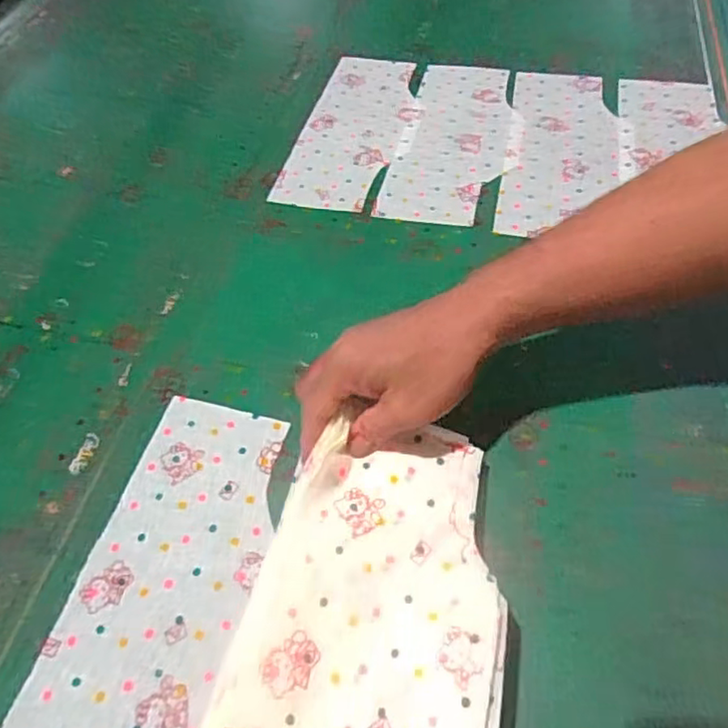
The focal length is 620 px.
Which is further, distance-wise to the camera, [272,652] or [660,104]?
[660,104]

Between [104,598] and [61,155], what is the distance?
1.725ft

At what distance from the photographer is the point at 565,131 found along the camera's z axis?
660mm

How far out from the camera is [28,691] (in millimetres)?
430

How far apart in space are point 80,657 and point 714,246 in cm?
46.4

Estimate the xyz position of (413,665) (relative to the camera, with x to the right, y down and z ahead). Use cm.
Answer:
(2.8, 16.3, 37.6)

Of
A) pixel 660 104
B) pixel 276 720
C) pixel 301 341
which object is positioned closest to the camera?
pixel 276 720

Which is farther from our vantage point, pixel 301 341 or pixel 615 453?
pixel 301 341

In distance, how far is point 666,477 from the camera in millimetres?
452

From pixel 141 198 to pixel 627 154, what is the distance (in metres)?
0.524

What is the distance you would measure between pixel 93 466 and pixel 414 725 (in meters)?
0.300

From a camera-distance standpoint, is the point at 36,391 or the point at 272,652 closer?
the point at 272,652

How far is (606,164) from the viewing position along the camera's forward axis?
0.623 metres

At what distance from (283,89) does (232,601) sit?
23.54 inches

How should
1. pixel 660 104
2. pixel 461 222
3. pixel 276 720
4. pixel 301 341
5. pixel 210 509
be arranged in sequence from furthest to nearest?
pixel 660 104 > pixel 461 222 > pixel 301 341 > pixel 210 509 > pixel 276 720

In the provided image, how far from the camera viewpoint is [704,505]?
1.443ft

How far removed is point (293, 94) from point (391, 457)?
20.74 inches

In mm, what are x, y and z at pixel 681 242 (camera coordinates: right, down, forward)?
(187, -72, 353)

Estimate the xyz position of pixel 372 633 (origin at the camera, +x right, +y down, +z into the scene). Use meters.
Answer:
(0.006, 0.153, 0.395)

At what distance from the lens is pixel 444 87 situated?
28.56 inches

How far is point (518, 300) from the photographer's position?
379 mm

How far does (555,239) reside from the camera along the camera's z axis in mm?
382

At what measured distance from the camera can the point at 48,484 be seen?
0.505m
